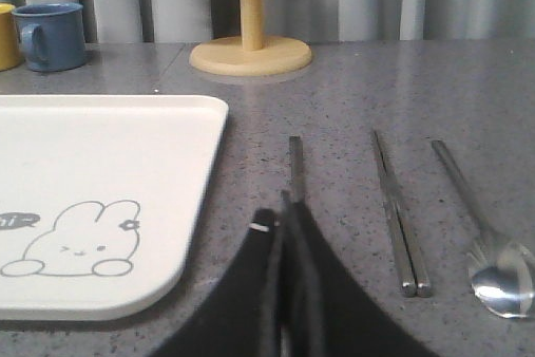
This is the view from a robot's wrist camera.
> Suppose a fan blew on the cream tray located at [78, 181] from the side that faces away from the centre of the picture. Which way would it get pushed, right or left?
right
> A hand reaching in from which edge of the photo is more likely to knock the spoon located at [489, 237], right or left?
right
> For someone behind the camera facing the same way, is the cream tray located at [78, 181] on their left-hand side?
yes
